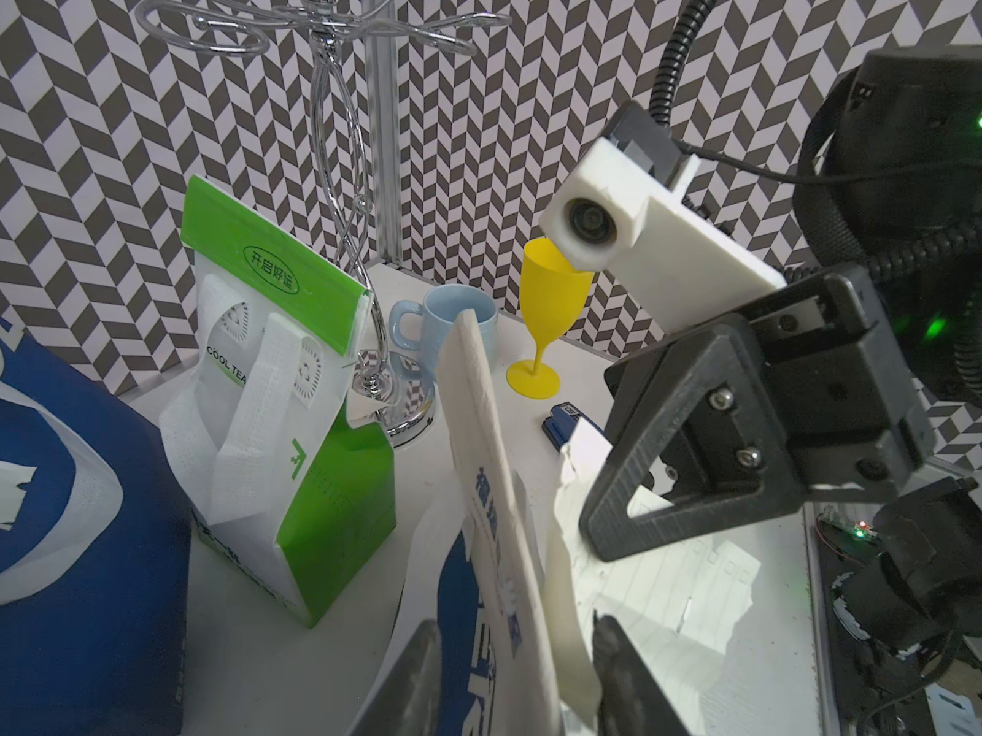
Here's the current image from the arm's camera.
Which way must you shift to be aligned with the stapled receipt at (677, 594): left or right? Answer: Looks like right.
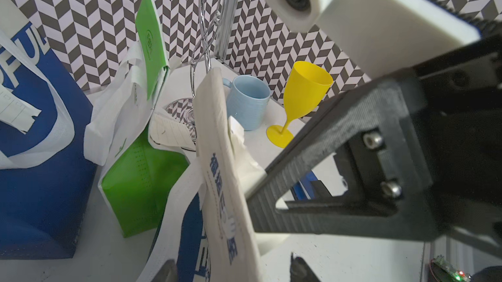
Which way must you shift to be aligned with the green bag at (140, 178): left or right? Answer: Looks like left.
